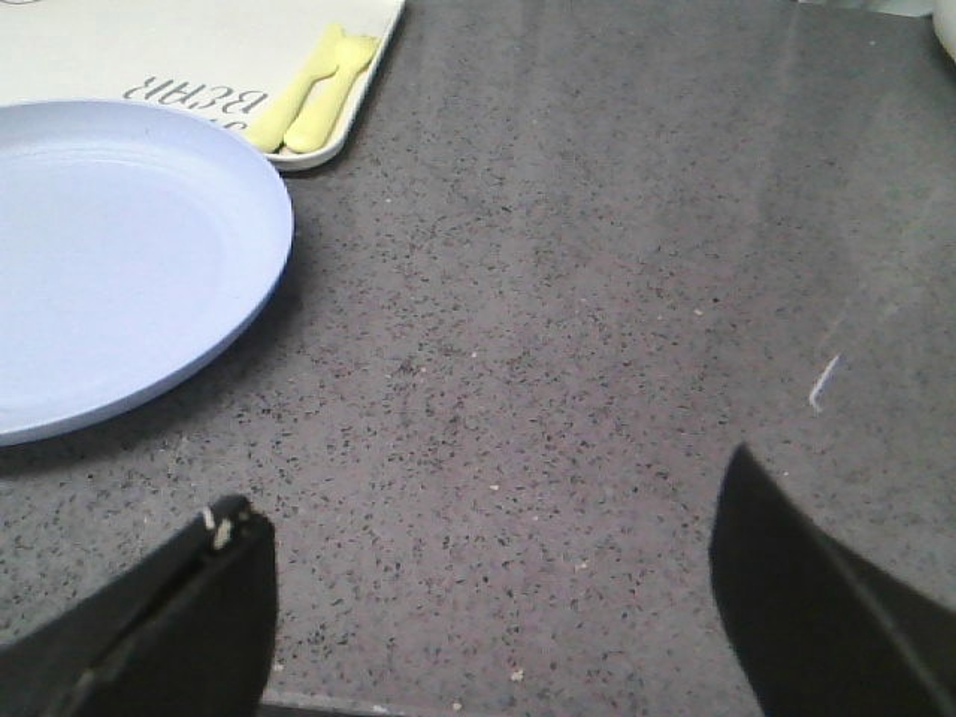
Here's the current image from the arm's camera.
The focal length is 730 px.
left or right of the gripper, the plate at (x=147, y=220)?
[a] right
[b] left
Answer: b
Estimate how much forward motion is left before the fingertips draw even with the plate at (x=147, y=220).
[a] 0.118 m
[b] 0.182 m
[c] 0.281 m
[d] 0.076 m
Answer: c
